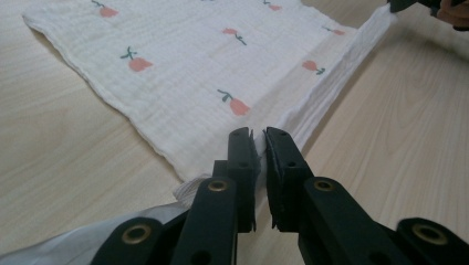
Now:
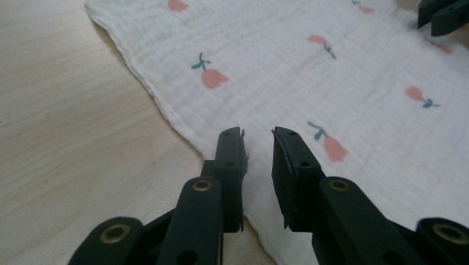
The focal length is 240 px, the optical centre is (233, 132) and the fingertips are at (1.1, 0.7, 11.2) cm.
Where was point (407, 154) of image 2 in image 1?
[299, 106]
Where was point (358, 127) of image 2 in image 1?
[261, 92]
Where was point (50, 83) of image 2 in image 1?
out of view
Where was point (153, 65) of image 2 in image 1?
[86, 58]
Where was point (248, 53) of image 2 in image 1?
[170, 45]
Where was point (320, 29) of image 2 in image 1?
[233, 24]
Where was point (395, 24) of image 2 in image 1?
[298, 17]
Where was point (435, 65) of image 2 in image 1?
[328, 44]
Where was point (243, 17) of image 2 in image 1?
[167, 18]
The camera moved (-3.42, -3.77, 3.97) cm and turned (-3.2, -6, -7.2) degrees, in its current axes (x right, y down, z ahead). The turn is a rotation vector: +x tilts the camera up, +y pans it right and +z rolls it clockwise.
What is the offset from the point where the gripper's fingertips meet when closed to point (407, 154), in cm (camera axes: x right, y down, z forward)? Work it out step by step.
Match in image 1: (299, 106)
Lens distortion: small
Without the rotation = (299, 106) rotated by (3.2, 6, 7.2) degrees = (331, 102)
Shift in x = 331 - 407 = -76 px
Pixels from centre = 331 - 233 = 98 px
Depth = (focal length * move right - pixels from centre * move ahead) / shift = (240 * (-3.42) - 98 * 3.97) / (-76) = (-820.8 - 389.06) / (-76) = -1209.86 / (-76) = 15.9 cm
Right of the camera ≈ 11.7 cm
Down from the camera ≈ 1.5 cm
From the fingertips = (right, down, depth) - fingertips = (11.7, 1.5, 15.9) - (1.1, 0.7, 11.2) = (10.6, 0.8, 4.7) cm
Would the fingertips close on that exact spot? no
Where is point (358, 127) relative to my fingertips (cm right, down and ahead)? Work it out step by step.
Match in image 1: (261, 92)
Lens distortion: small
Without the rotation = (261, 92) rotated by (3.2, 6, 7.2) degrees = (293, 83)
Shift in x = 293 - 358 = -65 px
Pixels from centre = 293 - 233 = 60 px
Depth = (focal length * move right - pixels from centre * move ahead) / shift = (240 * (-3.42) - 60 * 3.97) / (-65) = (-820.8 - 238.2) / (-65) = -1059 / (-65) = 16.3 cm
Right of the camera = (x - centre x) * depth / focal length = (358 - 233) * 16.3 / 240 = 8.5 cm
Down from the camera = (y - centre y) * depth / focal length = (127 - 132) * 16.3 / 240 = -0.3 cm
From the fingertips = (right, down, depth) - fingertips = (8.5, -0.3, 16.3) - (1.1, 0.7, 11.2) = (7.4, -1.0, 5.1) cm
Would the fingertips close on that exact spot? no
